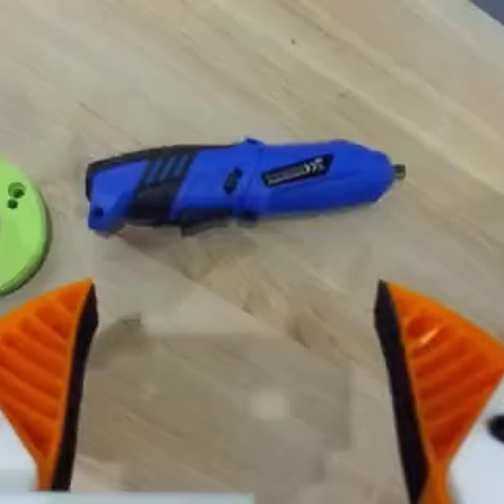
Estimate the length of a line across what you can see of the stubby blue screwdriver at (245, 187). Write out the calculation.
Physical size: about 4.9 cm
Edges: (241, 143), (248, 219)
Size in the image = sqrt((248 - 241)^2 + (219 - 143)^2) = 76 px
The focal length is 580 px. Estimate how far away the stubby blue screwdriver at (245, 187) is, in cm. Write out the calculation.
Distance = focal length * physical size / size in the image = 580 * 4.9 / 76 = 37.4 cm
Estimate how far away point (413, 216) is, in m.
0.432
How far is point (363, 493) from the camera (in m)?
0.393
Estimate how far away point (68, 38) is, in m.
0.387
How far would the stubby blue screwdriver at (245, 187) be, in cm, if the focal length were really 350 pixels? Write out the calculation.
Distance = focal length * physical size / size in the image = 350 * 4.9 / 76 = 22.6 cm
